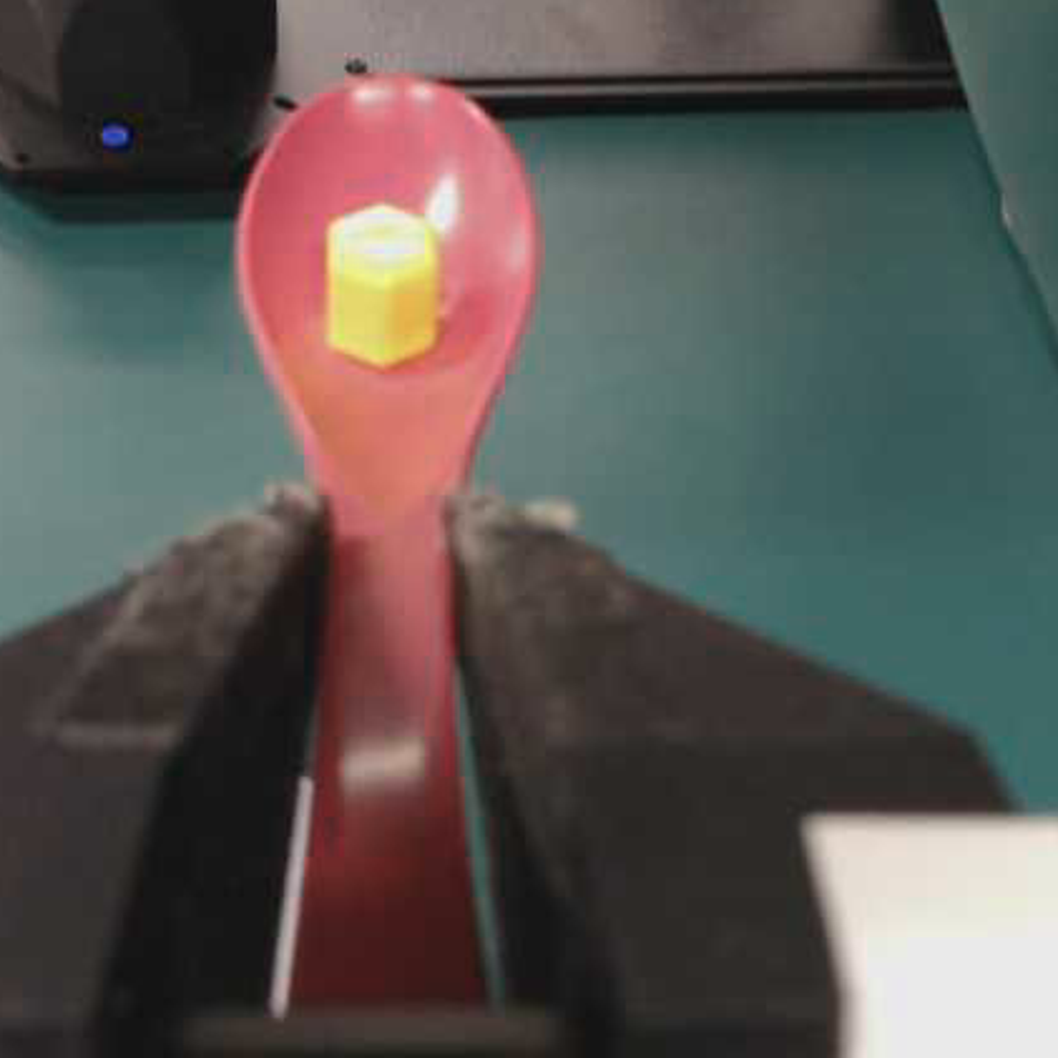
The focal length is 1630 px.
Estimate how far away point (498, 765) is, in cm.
11.3
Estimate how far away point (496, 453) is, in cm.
55.6
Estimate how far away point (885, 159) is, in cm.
68.0
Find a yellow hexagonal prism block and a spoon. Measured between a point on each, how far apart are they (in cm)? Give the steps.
Yellow hexagonal prism block: pixel (380, 280), depth ≈ 19.1 cm
Spoon: pixel (385, 436), depth ≈ 18.3 cm
Difference in the image plane ≈ 1.8 cm
Depth difference = 19.1 - 18.3 = 0.8 cm
Distance = √(difference in the image plane² + depth difference²) = √(1.8² + 0.8²) = 2.0 cm
